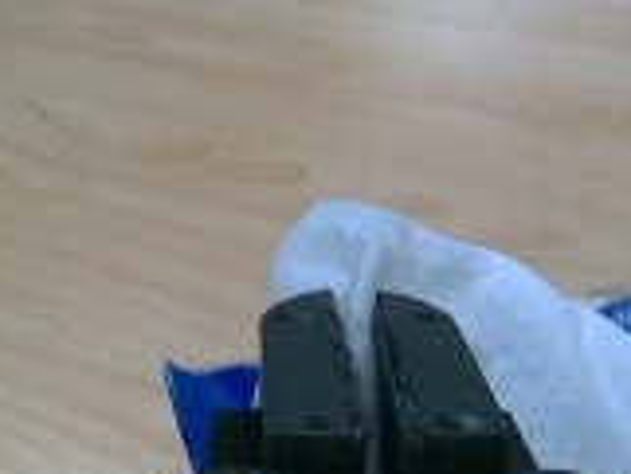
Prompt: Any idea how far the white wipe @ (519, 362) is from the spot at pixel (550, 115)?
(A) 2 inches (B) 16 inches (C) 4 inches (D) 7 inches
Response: D

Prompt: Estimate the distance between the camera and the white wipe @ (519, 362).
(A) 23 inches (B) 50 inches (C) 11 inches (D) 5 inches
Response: D

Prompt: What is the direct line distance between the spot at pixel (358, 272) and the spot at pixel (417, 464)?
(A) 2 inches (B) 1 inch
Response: A

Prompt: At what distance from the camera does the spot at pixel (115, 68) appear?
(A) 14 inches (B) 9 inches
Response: A

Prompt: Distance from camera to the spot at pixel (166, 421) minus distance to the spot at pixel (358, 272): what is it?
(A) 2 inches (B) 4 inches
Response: B

